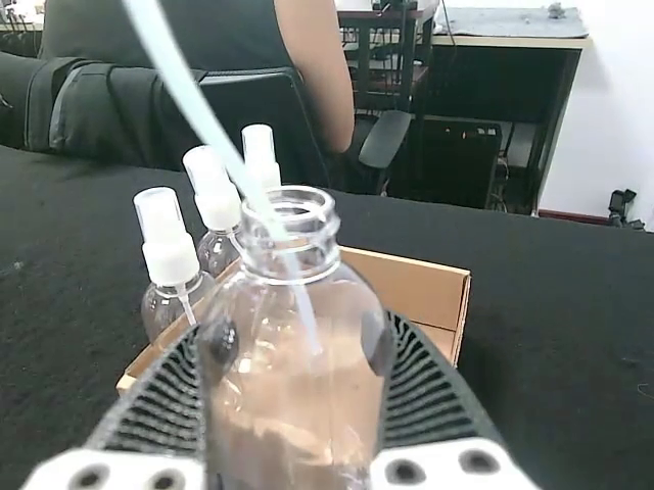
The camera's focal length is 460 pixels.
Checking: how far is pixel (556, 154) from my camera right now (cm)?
Approx. 174.2 centimeters.
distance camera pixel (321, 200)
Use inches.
Approx. 4.2 inches.
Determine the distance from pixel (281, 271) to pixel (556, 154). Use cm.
Approx. 189.4 centimeters.
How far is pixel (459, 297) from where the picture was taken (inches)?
Approx. 11.8 inches.
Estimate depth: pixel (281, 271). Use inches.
Approx. 4.1 inches.
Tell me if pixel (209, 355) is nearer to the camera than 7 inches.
Yes.
